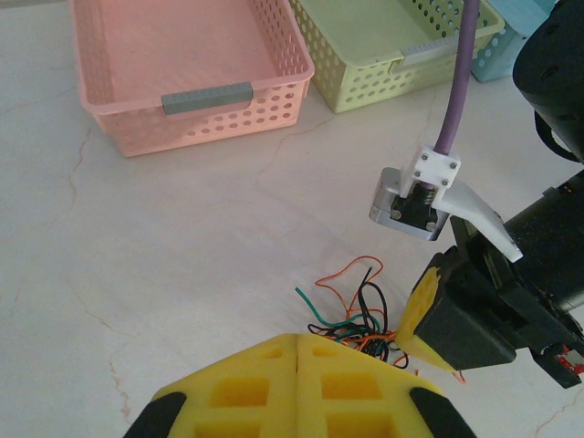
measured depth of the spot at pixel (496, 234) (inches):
7.2
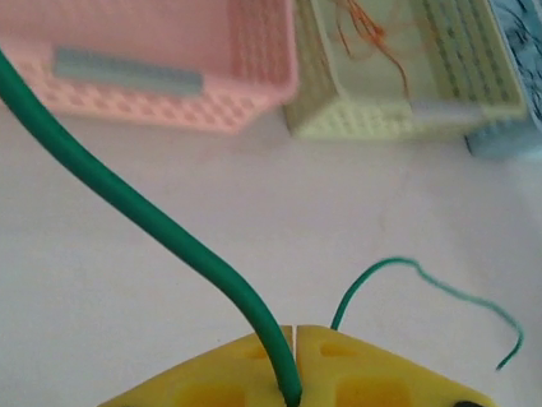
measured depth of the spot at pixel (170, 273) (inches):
12.9
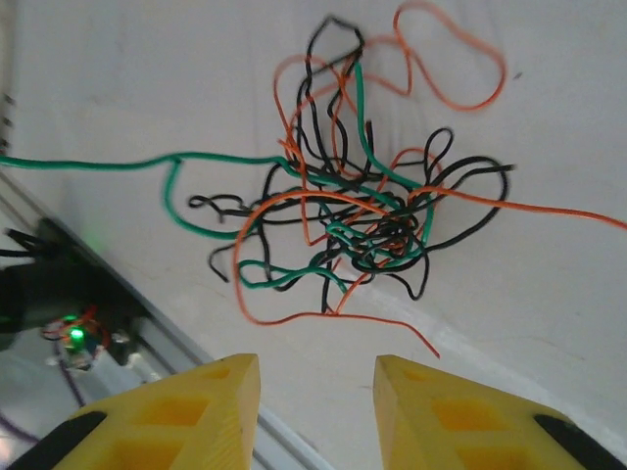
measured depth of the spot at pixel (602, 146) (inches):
6.1
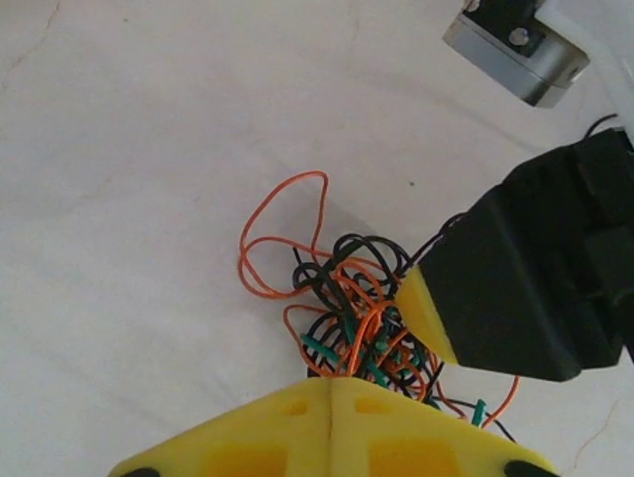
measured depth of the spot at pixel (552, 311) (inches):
6.3
